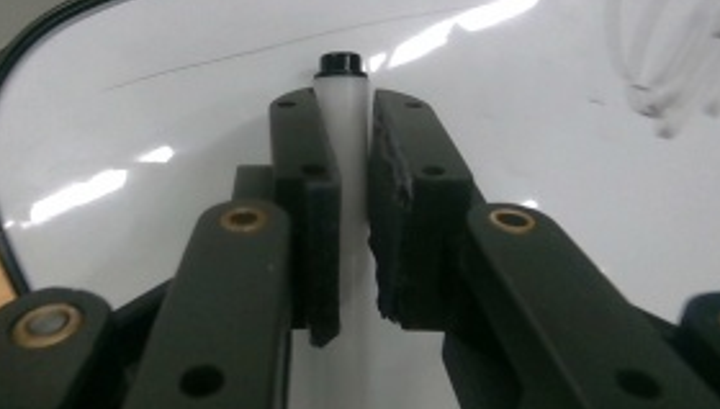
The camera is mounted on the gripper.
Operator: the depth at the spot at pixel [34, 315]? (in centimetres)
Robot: 6
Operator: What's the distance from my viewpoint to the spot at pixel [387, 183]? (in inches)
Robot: 4
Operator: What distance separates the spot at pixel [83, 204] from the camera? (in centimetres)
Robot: 10
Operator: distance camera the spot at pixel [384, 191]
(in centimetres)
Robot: 9
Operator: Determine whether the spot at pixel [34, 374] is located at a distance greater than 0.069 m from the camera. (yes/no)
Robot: No.
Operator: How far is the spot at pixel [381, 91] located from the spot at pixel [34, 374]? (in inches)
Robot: 3
